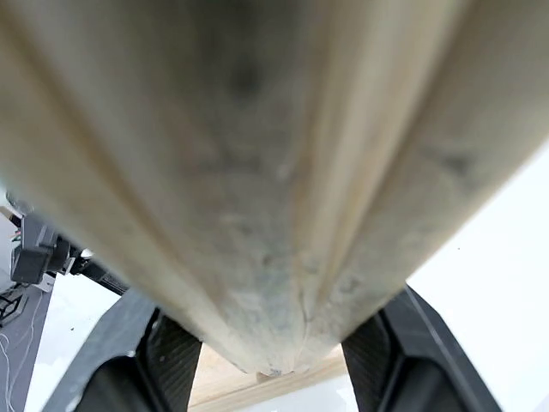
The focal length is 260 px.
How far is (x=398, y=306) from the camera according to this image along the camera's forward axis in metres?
0.062

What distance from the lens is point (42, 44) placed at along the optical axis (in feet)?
0.112

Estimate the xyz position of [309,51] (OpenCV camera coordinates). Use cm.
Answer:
(0.5, -2.2, 3.3)

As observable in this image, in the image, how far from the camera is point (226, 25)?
0.104ft

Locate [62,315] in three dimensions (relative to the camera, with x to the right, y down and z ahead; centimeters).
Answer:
(-29.9, 13.4, 37.0)

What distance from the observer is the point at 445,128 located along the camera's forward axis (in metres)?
0.038

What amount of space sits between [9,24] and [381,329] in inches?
3.28

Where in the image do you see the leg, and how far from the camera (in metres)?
[258,172], 0.042 metres

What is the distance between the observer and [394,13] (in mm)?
32

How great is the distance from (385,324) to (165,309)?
0.053 metres

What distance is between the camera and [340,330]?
0.071 m

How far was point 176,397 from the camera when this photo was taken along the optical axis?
0.067 m

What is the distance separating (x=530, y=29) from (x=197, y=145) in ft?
0.155

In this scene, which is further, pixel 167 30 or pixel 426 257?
pixel 426 257

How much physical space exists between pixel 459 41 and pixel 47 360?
45.7 centimetres

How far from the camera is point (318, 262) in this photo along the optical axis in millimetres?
55
